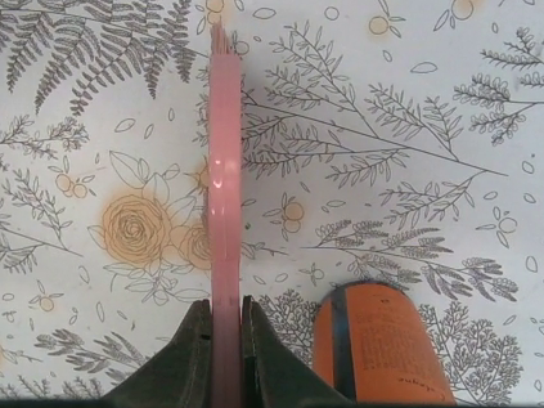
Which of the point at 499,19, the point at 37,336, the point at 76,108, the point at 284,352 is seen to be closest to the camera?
the point at 284,352

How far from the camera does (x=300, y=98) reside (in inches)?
10.09

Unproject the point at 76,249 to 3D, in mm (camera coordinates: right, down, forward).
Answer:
(-113, 26, 284)

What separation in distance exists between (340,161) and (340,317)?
0.079 metres

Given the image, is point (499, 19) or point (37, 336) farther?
point (37, 336)

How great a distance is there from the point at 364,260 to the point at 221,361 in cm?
16.9

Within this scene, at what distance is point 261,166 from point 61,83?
4.55 inches

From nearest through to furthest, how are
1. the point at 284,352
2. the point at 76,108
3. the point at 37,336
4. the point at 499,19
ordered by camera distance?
the point at 284,352 < the point at 499,19 < the point at 76,108 < the point at 37,336

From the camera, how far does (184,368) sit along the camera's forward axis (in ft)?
0.289

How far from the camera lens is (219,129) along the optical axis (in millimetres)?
149

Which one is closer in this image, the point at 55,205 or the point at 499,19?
the point at 499,19

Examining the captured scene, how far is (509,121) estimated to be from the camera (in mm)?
250

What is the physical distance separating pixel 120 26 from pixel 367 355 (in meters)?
0.197

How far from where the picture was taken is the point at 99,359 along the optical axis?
298 millimetres

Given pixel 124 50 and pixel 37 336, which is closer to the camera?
pixel 124 50

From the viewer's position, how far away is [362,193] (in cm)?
26.3

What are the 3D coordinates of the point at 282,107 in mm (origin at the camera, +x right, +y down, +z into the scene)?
(5, -48, 258)

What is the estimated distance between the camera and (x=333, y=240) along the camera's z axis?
269mm

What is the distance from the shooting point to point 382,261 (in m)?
0.269

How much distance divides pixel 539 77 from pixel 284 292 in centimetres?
16.0

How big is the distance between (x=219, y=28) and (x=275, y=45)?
0.093 ft

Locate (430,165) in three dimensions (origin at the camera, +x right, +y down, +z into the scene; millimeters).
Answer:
(77, -19, 257)

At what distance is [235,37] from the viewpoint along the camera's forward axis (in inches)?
9.97
